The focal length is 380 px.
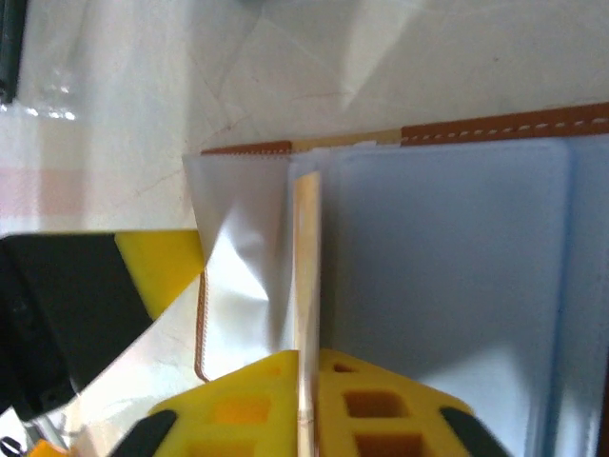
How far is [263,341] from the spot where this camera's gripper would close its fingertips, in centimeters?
5.9

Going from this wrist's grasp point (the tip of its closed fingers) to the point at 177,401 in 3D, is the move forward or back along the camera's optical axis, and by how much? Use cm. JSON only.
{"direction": "back", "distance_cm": 2.7}

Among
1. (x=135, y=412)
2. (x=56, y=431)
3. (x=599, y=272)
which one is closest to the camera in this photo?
(x=599, y=272)

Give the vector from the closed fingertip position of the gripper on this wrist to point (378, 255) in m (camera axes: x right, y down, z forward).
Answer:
(0.021, -0.028, 0.014)

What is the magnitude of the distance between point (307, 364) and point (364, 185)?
0.173 ft

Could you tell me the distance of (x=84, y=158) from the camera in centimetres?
28.7

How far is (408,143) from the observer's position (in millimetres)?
99

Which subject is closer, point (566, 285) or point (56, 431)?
point (566, 285)

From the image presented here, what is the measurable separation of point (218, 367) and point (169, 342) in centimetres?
4.8

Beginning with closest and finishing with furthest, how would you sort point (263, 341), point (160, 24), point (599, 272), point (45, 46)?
point (599, 272) < point (263, 341) < point (160, 24) < point (45, 46)

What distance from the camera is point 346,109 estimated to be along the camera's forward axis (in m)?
0.114

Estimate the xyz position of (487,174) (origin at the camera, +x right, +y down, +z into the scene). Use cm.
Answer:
(4.3, -1.3, 8.5)

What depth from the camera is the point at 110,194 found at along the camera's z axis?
0.253 m

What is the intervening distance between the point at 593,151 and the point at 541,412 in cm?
5.5

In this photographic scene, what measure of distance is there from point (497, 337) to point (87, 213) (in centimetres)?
29.6

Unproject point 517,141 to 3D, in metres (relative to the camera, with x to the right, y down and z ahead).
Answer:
(0.047, -0.019, 0.081)

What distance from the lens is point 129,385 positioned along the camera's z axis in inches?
9.90

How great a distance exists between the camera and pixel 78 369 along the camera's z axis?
126 millimetres

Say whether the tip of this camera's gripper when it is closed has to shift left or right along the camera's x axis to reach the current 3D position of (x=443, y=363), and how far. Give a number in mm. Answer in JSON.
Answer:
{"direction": "right", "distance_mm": 35}

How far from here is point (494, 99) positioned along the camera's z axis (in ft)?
0.280

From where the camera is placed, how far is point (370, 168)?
0.352 ft

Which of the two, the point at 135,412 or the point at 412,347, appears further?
the point at 135,412

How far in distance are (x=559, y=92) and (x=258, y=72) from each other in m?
0.099

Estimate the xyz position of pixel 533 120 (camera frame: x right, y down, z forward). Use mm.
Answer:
(50, -23, 79)

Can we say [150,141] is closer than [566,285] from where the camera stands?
No

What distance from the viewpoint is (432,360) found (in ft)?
0.316
